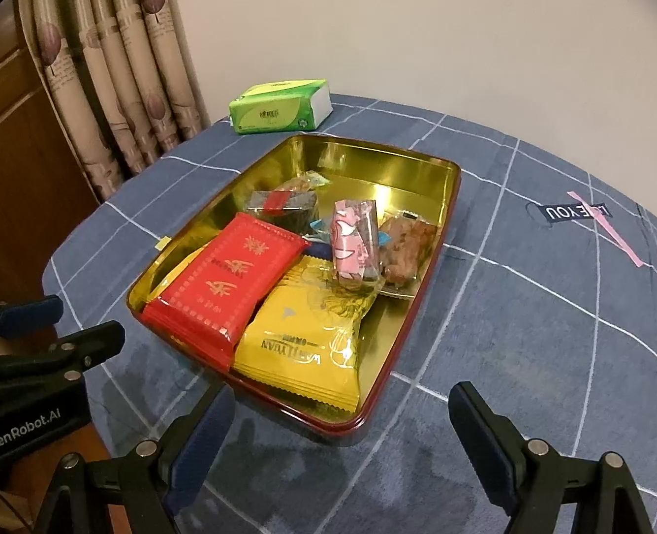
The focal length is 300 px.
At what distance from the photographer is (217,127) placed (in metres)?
0.49

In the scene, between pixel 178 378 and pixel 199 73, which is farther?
pixel 199 73

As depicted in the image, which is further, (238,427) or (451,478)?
(238,427)

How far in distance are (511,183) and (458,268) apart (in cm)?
17.0

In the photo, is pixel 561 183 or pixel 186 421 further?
pixel 561 183

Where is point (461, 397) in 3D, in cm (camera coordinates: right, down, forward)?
(4.5, 4.4, 8.9)

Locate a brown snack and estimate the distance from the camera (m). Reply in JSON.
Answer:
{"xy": [406, 248], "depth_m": 0.205}

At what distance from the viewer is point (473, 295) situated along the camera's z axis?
0.689ft

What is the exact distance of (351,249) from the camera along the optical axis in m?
0.17

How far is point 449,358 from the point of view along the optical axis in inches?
7.08

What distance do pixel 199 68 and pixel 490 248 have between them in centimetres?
90.7

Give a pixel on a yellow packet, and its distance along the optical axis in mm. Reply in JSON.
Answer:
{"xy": [308, 341], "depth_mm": 158}

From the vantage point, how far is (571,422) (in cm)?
13.4

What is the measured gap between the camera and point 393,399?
16.6 cm

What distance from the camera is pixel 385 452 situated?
145 millimetres

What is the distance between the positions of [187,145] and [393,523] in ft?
1.87

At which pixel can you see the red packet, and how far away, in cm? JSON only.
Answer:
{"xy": [229, 283], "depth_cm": 17.5}

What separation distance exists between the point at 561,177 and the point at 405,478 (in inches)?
16.31

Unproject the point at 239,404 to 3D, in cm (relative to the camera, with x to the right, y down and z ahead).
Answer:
(-5.7, 8.5, 17.2)

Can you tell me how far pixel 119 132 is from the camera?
2.075 ft
